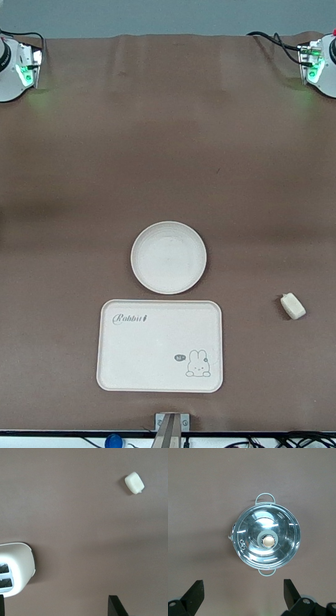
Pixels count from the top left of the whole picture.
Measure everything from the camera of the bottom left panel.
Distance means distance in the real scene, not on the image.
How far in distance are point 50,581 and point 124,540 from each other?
301mm

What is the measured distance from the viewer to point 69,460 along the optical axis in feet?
1.927

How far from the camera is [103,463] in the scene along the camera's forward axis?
596mm

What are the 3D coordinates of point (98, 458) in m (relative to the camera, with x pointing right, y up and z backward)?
(0.047, 0.239, -0.593)

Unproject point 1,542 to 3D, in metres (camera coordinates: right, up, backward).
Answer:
(-0.294, -0.038, -0.604)

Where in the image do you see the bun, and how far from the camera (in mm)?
(134,483), 584 mm

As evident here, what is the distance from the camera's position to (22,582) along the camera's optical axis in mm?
474

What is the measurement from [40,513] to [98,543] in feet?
0.747

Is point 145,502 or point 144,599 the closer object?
point 145,502

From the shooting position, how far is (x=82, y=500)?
0.605m

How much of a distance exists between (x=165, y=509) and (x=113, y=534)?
0.635ft

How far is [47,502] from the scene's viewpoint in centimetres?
59.8

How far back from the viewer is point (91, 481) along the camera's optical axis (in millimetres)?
600

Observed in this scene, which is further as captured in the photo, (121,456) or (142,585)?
(142,585)

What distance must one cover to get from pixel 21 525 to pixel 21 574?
0.197 metres

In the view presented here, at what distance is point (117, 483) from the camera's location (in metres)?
0.606

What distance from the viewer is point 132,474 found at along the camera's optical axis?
58.4 centimetres

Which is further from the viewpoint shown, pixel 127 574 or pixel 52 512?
pixel 127 574
